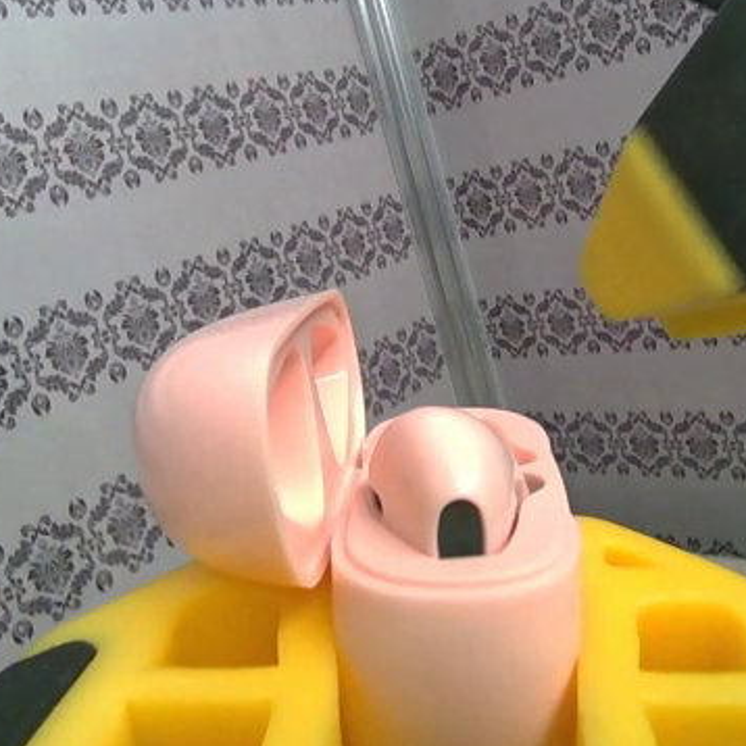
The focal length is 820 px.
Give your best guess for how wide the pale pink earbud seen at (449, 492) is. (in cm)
1.3 centimetres

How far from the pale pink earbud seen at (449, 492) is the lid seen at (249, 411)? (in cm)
1.7 centimetres

